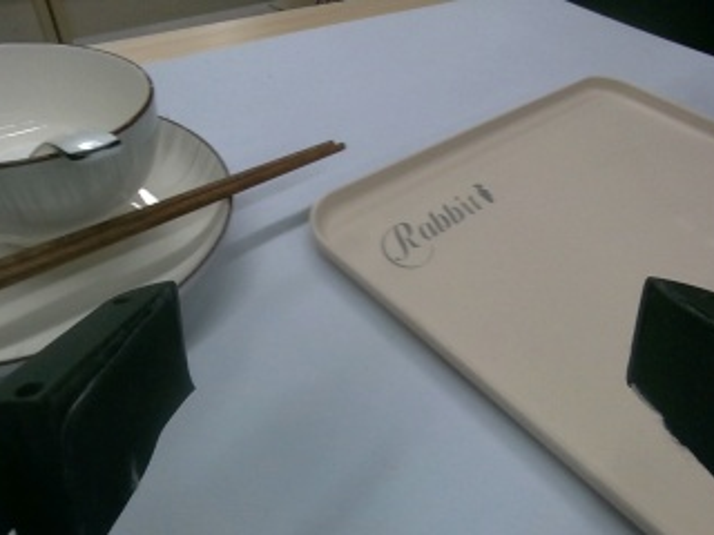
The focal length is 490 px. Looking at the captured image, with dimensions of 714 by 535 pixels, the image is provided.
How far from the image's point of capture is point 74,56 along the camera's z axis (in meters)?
0.247

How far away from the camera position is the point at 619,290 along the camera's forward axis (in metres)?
0.269

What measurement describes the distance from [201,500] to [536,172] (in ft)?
0.960

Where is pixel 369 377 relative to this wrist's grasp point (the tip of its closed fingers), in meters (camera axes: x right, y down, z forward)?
(-0.005, 0.041, 0.101)

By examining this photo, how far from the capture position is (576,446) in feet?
0.655

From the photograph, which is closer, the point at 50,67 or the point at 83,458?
the point at 83,458

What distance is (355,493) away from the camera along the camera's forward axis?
0.589 feet

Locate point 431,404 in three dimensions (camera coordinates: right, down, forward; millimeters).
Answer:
(32, 59, 209)

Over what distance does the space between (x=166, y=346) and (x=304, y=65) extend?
1.284 ft

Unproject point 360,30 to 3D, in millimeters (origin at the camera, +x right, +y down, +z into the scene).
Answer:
(4, -245, 497)

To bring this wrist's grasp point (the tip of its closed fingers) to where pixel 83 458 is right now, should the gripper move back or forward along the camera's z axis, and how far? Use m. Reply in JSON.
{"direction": "back", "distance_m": 0.052}

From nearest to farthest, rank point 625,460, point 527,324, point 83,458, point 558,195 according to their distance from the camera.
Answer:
point 83,458
point 625,460
point 527,324
point 558,195

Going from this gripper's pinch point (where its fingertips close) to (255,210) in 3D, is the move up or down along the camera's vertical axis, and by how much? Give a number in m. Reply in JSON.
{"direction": "up", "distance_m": 0.041}

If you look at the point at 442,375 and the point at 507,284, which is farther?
the point at 507,284

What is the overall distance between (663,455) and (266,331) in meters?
0.180

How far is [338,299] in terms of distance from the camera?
244mm

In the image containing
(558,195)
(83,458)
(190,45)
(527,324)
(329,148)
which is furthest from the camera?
(190,45)

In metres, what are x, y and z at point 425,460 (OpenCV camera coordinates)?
(0.027, 0.077, 0.191)

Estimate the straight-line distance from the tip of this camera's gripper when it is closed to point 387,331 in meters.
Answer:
0.122

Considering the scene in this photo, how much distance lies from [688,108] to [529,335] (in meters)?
0.368

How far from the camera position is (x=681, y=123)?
425 mm

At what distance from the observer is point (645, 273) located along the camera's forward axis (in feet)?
0.929

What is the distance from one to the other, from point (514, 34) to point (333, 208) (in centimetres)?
39.4

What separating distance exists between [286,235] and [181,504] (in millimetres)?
146

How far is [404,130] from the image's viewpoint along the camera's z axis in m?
0.368

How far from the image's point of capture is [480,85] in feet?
1.436

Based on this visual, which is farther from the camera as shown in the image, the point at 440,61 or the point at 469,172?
the point at 440,61
